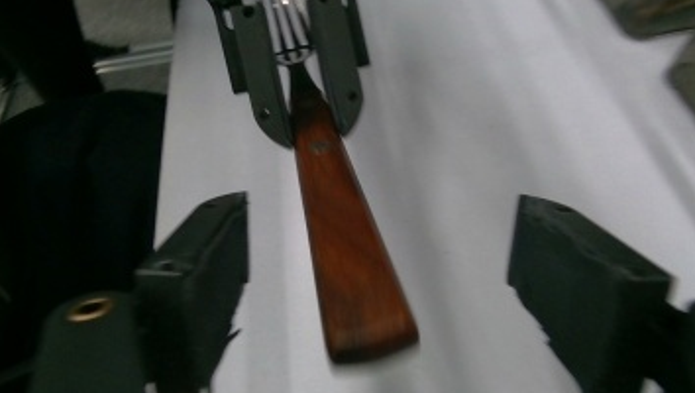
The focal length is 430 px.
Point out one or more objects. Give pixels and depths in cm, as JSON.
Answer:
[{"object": "fork", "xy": [344, 238], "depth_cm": 9.1}]

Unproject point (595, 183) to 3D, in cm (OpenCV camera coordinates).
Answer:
(11.2, -0.6, 19.5)

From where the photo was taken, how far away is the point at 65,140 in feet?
0.93

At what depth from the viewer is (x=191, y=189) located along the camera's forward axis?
210 mm

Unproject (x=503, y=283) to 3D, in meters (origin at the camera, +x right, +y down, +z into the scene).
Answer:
(0.063, 0.036, 0.176)

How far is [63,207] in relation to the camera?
0.26 m

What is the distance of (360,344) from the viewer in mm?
71

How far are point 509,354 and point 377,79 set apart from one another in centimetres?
15.1

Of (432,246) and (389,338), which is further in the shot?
(432,246)

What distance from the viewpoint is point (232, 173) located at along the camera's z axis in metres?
0.21

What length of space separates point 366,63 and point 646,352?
0.322 ft

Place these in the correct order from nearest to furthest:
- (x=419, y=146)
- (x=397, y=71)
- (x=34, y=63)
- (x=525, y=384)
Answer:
(x=525, y=384) < (x=419, y=146) < (x=397, y=71) < (x=34, y=63)

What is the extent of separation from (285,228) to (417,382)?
0.08 metres

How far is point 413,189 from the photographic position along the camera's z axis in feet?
0.66

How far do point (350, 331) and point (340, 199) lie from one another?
0.120ft

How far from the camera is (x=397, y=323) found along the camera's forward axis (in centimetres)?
7.2

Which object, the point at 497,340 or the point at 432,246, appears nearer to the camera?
the point at 497,340

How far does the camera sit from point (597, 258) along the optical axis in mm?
65
